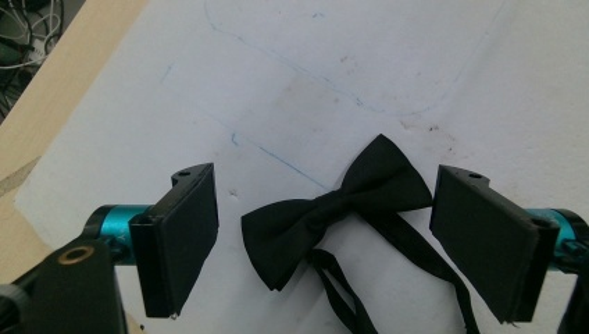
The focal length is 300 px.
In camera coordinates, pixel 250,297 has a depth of 17.1 centimetres.
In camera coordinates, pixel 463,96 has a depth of 16.6 centimetres.
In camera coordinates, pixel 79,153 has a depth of 20.5 centimetres.
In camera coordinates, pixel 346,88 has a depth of 17.9 centimetres.
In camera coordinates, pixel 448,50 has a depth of 17.1 centimetres.
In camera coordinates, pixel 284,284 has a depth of 14.6 centimetres.
